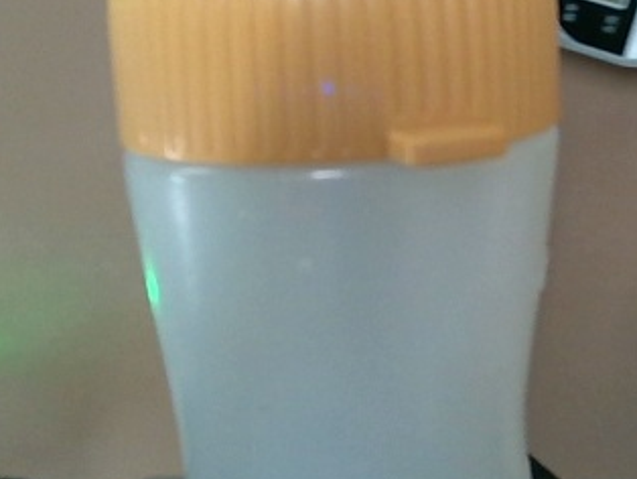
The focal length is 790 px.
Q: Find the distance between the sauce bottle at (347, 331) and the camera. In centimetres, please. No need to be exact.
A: It's 8 centimetres away.
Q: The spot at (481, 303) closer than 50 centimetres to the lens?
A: yes
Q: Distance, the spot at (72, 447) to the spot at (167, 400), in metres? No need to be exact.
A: About 0.09 metres apart.
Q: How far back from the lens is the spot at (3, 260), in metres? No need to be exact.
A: 0.51 metres or so.
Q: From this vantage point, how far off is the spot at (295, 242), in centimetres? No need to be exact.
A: It's about 7 centimetres away.
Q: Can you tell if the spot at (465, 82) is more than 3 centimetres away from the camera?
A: yes
